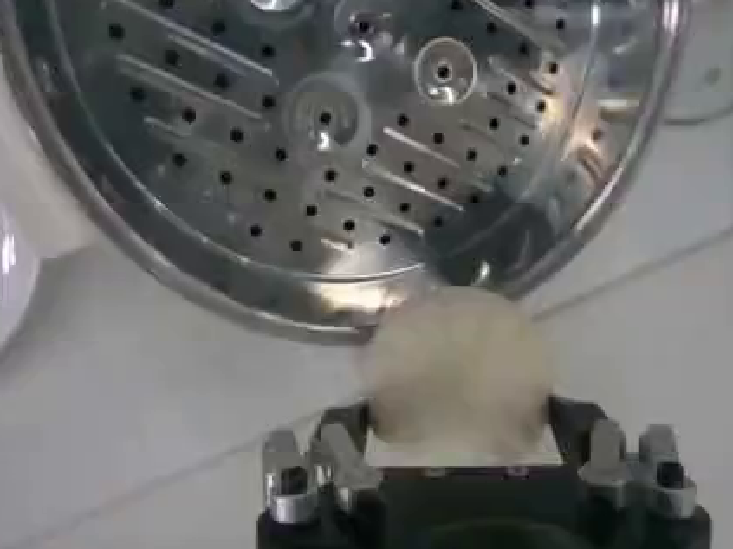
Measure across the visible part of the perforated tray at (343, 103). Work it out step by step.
Physical size ≈ 27.4 cm
Edges: (44, 148), (647, 148)
Size in pixels = 647 − 44 = 603 px
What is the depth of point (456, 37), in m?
0.312
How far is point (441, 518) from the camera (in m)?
0.117
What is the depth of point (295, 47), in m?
0.287
